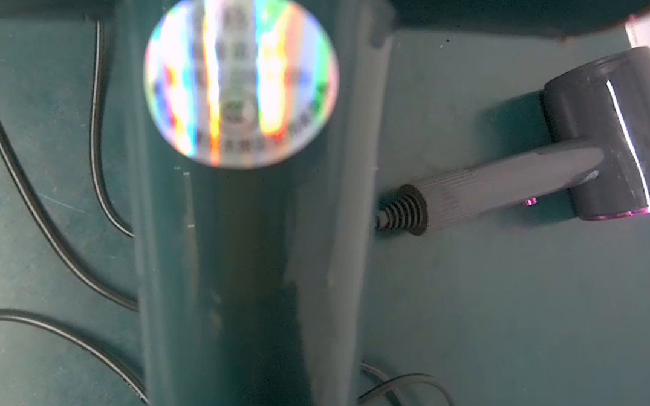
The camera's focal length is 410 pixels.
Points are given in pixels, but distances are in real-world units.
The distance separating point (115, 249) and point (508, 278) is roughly 29.6 cm.
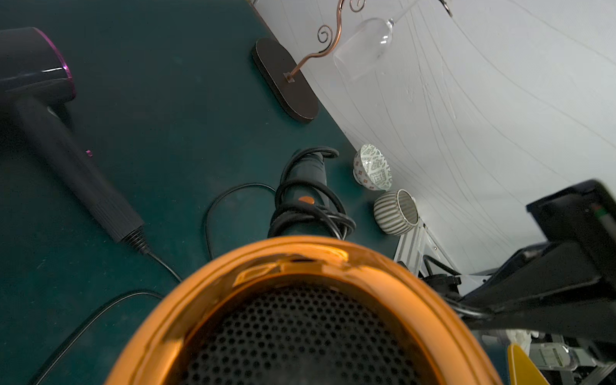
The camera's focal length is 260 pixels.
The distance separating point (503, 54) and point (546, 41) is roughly 6.5 cm.
